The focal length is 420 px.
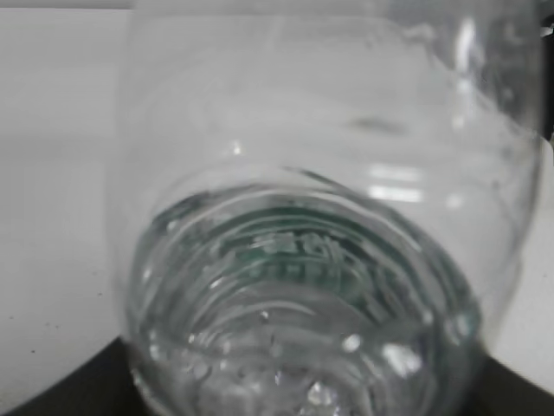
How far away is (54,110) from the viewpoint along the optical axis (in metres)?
0.321

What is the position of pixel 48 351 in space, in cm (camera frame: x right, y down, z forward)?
(-8.8, 6.1, 16.5)

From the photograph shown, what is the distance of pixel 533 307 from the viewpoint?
19.4cm

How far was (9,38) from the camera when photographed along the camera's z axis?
44.1 centimetres

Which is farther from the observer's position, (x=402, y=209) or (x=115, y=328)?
(x=402, y=209)

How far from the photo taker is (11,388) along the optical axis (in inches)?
6.02

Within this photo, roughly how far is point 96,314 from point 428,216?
0.182 meters

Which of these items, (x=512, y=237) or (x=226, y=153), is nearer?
(x=512, y=237)

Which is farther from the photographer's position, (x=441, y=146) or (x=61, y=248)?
(x=441, y=146)

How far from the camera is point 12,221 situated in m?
0.223

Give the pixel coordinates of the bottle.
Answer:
(320, 217)

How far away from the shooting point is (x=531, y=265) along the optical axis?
21.6 centimetres

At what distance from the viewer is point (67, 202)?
237 mm

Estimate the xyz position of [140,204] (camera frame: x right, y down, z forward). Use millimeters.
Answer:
(-76, 6, 238)

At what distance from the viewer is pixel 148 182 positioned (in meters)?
0.255

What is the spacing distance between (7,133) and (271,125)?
0.181 m

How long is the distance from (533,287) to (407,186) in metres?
0.092

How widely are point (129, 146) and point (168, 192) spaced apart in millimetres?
61
